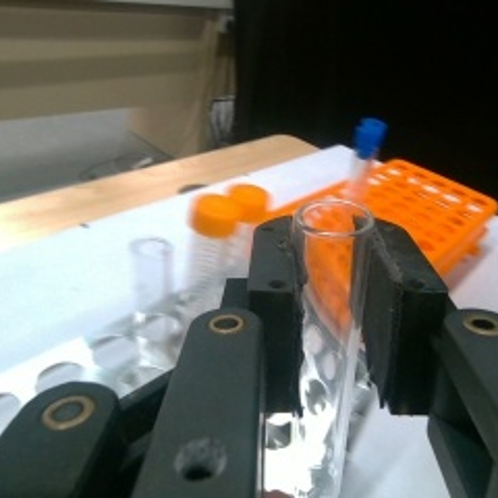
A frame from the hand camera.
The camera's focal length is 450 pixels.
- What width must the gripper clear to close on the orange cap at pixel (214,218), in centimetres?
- 1.9 centimetres
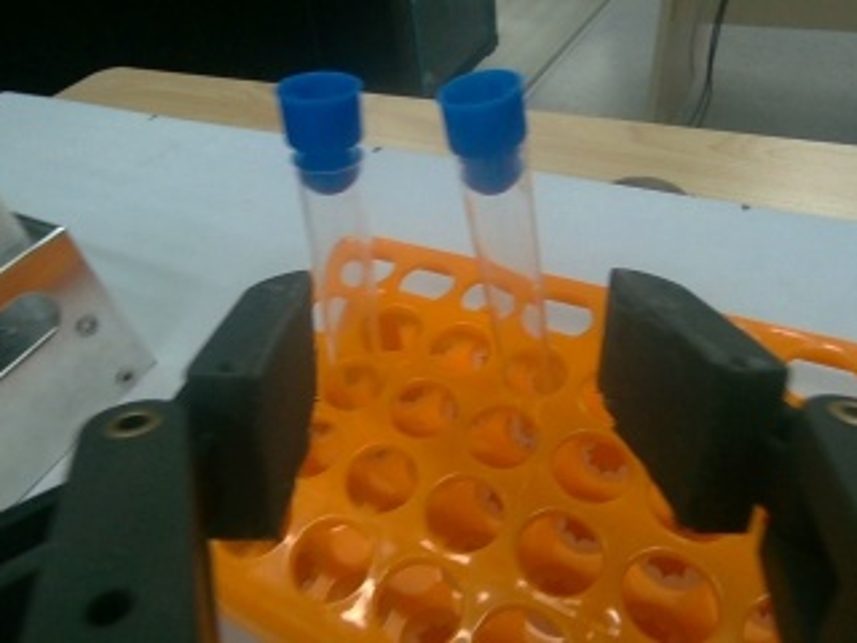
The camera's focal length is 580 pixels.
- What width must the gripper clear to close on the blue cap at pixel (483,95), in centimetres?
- 1.4 centimetres
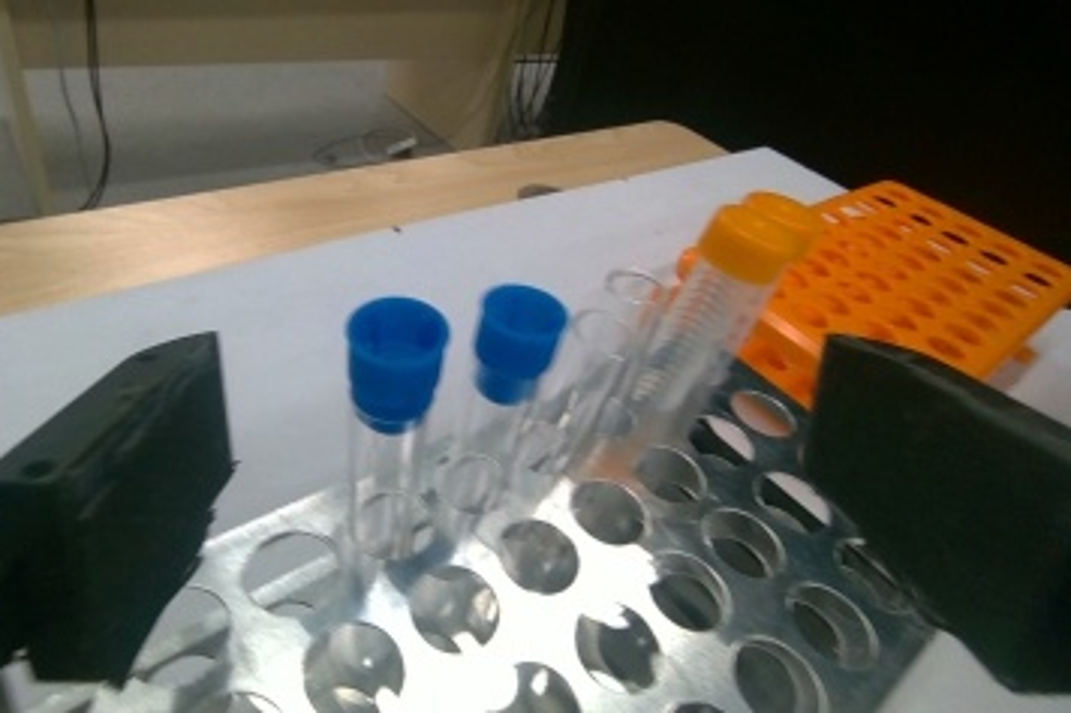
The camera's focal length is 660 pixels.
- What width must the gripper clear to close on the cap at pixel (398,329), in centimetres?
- 1.4 centimetres
